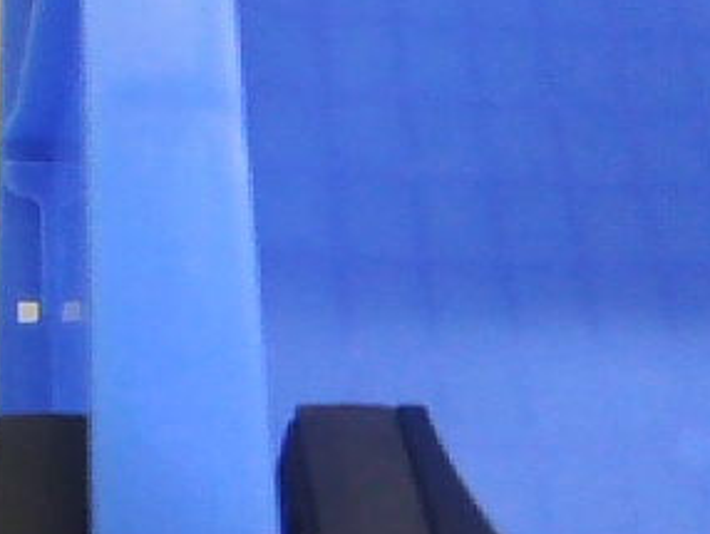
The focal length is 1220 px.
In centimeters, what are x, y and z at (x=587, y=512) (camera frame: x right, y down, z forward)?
(5.3, 5.7, 30.7)

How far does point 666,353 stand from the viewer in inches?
11.29

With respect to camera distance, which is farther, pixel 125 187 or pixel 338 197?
pixel 338 197

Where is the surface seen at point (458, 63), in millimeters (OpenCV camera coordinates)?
(26, -52, 318)

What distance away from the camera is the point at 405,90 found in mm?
318

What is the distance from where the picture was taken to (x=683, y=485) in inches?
11.53

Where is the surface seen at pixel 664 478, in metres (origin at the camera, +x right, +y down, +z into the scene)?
(0.068, 0.046, 0.295)

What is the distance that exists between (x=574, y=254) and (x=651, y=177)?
0.028 m

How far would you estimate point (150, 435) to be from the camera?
96 mm

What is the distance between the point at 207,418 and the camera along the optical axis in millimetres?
99

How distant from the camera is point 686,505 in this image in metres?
0.295

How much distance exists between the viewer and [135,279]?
10.7 centimetres

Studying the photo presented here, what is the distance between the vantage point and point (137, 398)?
9.9 centimetres

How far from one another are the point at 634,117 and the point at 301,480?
0.235m

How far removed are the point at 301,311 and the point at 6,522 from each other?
0.706 feet

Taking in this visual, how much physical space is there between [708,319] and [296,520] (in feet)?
0.699

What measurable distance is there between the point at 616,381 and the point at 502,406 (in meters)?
0.029

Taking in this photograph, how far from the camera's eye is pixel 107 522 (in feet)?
0.298

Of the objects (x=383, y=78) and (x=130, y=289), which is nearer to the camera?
(x=130, y=289)

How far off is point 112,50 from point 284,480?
0.038 metres

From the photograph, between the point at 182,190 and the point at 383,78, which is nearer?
the point at 182,190
